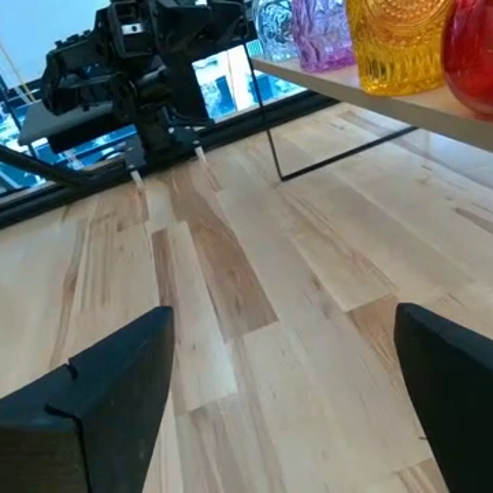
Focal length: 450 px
Operator: Are my fingertips within 130 millimetres of the tall pink-purple vase? (Y/N)
Robot: N
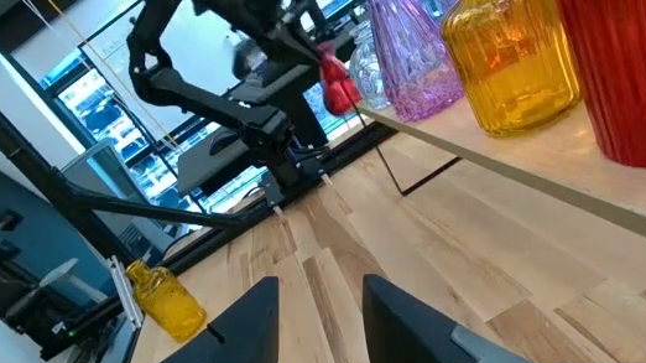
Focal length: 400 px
Operator: Are my fingertips within 400 millimetres of the tall pink-purple vase near (422, 86)? (Y/N)
Robot: Y
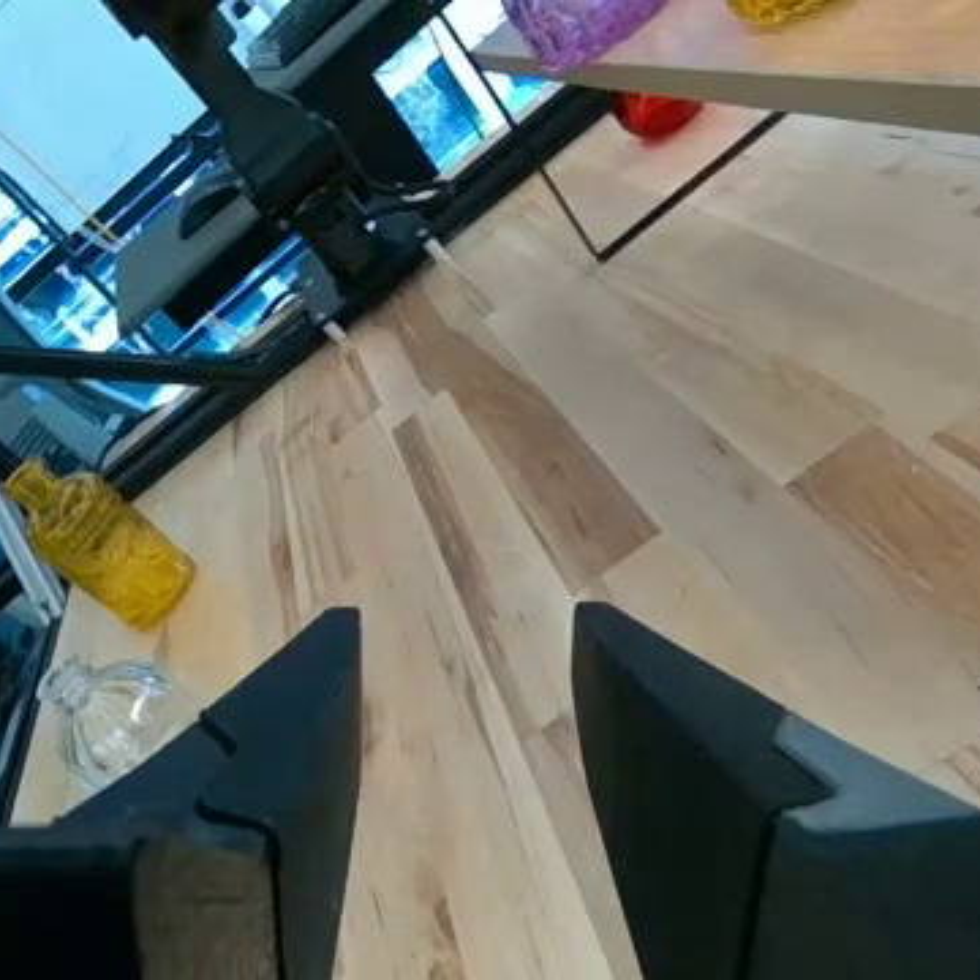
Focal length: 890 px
Operator: Are my fingertips within 200 millimetres of the ribbed pink vase? (Y/N)
Robot: N
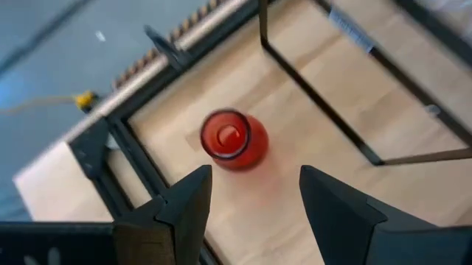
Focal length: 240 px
Operator: Are my fingertips within 200 millimetres of the red vase? (Y/N)
Robot: Y
